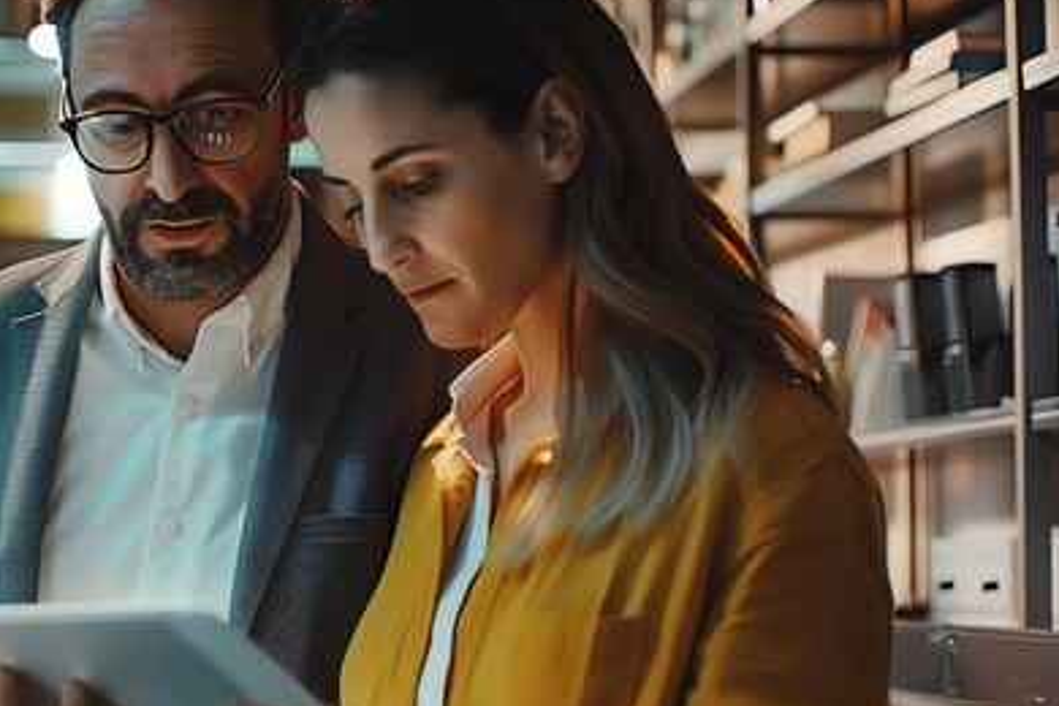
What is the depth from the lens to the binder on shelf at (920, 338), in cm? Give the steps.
Opposite edges: (915, 272), (922, 419)
Real size across the line of sight: about 27.9 cm
Size in pixels = sqrt((922 - 915)^2 + (419 - 272)^2) = 147 px
Focal length: about 2420 px
Distance from the camera = focal length * real size / size in pixels = 2420 * 27.9 / 147 = 459.3 cm
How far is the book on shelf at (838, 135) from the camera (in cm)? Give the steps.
Opposite edges: (779, 159), (879, 112)
Real size across the line of sight: about 23.7 cm
Size in pixels = sqrt((879 - 779)^2 + (159 - 112)^2) = 110 px
Distance from the camera = focal length * real size / size in pixels = 2420 * 23.7 / 110 = 521.4 cm
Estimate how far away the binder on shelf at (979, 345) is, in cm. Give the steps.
Opposite edges: (971, 262), (981, 408)
Real size across the line of sight: about 26.8 cm
Size in pixels = sqrt((981 - 971)^2 + (408 - 262)^2) = 146 px
Distance from the camera = focal length * real size / size in pixels = 2420 * 26.8 / 146 = 444.2 cm
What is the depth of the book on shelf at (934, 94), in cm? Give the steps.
Opposite edges: (885, 115), (986, 74)
Real size across the line of sight: about 20.0 cm
Size in pixels = sqrt((986 - 885)^2 + (115 - 74)^2) = 109 px
Distance from the camera = focal length * real size / size in pixels = 2420 * 20.0 / 109 = 444.0 cm
